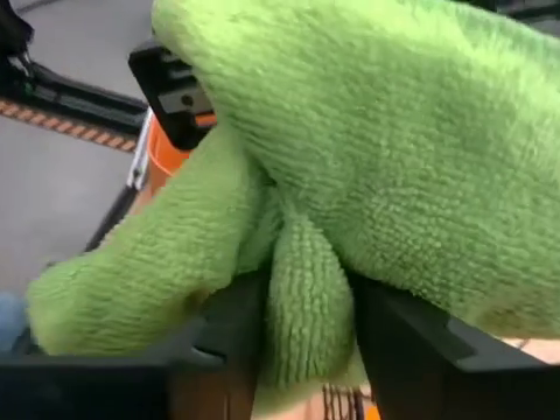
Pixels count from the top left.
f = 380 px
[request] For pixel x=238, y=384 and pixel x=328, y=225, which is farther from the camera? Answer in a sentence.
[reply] The more distant is pixel x=328, y=225.
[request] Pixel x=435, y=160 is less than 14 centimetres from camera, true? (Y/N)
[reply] Y
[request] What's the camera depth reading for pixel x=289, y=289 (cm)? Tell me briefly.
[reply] Roughly 9 centimetres.
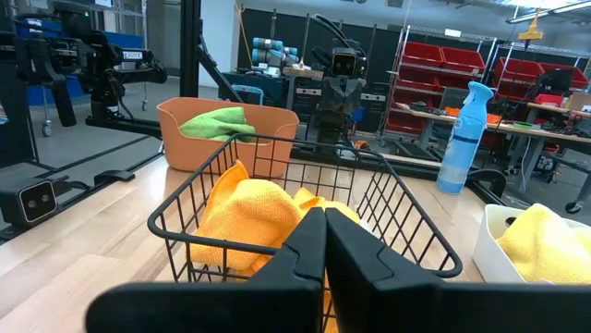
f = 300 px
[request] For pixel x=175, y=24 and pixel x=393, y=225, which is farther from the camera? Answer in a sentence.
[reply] The more distant is pixel x=175, y=24.
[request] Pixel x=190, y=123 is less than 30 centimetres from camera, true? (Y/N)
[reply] N
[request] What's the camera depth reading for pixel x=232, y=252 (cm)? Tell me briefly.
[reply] Roughly 24 centimetres.
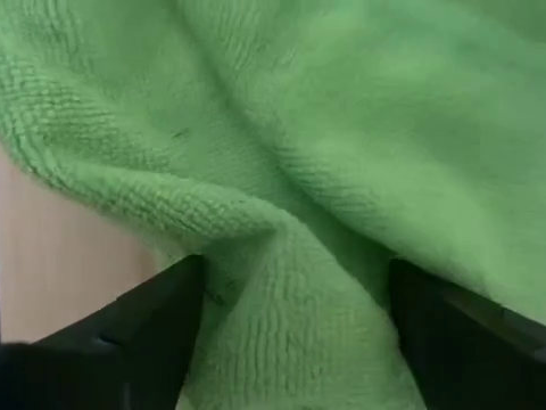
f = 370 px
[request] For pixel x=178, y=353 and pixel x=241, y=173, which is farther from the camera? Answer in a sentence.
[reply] The more distant is pixel x=241, y=173.
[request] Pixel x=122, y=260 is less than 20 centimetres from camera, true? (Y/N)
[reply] Y
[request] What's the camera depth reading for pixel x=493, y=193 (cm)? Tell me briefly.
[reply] Roughly 11 centimetres.
